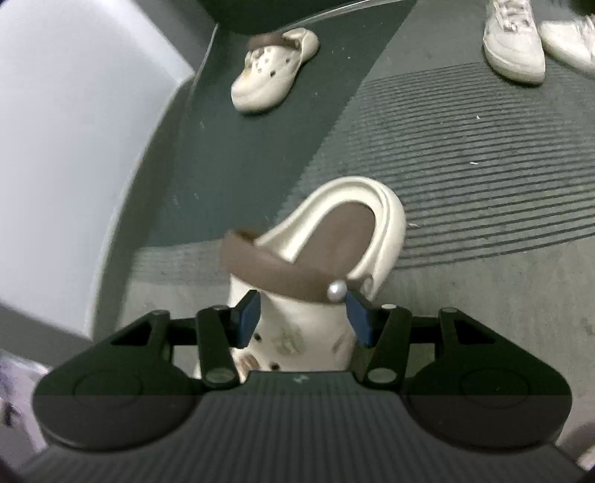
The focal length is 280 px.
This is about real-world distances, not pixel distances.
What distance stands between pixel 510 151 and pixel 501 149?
11 millimetres

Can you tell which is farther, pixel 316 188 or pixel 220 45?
pixel 220 45

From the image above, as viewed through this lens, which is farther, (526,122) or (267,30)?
(267,30)

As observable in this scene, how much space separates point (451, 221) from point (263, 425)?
267 millimetres

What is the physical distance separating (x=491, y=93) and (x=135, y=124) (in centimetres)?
70.8

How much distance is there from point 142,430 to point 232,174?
479mm

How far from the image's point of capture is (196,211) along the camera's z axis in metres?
0.486

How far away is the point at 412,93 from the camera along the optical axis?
36.5 cm

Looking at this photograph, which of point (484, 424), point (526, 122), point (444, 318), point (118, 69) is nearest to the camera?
point (484, 424)

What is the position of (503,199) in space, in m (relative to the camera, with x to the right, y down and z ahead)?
(0.207, -0.037, 0.231)

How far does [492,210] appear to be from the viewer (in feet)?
0.766

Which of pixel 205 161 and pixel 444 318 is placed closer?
pixel 444 318

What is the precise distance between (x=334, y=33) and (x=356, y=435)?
0.814 meters

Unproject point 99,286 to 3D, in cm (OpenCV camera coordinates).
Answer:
(-34.5, 8.9, 37.4)

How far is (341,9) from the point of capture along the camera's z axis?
0.594 metres

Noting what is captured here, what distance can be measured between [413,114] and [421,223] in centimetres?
17.7

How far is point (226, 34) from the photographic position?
641 millimetres

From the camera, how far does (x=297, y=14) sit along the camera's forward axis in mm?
609

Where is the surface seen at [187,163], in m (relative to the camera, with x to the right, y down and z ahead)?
(-0.278, -0.171, 0.612)

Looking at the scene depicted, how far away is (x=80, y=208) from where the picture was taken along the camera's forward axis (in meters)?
0.371

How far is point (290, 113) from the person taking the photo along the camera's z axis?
49.3 cm

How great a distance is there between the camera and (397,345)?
0.070 m

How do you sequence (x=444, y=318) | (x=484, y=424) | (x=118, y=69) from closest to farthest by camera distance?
(x=484, y=424) < (x=444, y=318) < (x=118, y=69)
